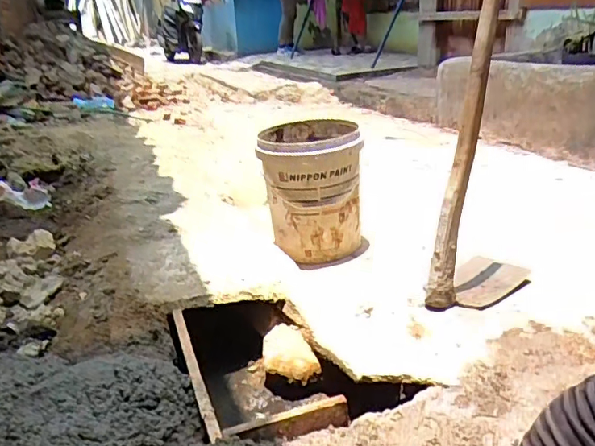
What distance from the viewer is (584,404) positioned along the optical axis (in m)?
0.365

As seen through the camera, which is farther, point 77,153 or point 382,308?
point 77,153

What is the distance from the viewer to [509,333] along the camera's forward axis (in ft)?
3.418

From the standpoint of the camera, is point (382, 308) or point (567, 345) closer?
point (567, 345)

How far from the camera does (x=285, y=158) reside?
136.6 centimetres

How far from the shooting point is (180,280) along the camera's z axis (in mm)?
1188

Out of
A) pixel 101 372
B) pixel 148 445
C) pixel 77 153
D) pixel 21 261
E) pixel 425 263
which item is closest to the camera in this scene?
pixel 148 445

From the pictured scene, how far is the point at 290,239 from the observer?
151.1cm

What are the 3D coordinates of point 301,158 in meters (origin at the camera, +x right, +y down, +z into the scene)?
(0.012, -0.174, 1.361)

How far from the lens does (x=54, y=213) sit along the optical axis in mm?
1691

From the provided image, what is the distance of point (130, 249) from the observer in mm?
1344

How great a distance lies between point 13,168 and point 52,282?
1.181 meters

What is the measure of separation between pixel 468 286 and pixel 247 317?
54.4 centimetres

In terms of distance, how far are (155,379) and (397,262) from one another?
870mm

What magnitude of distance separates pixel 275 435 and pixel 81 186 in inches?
53.40

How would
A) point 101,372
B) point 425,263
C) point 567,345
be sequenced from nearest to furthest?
point 101,372, point 567,345, point 425,263

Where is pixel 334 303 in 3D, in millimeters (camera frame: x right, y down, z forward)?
(103, 224, 1398)

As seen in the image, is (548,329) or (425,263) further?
(425,263)

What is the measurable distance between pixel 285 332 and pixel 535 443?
32.51 inches

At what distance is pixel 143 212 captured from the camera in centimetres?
157.7

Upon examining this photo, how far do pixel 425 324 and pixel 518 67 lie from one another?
79.63 inches

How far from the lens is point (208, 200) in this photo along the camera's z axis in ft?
5.636

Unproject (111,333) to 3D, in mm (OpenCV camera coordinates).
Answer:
(-376, 224, 1026)
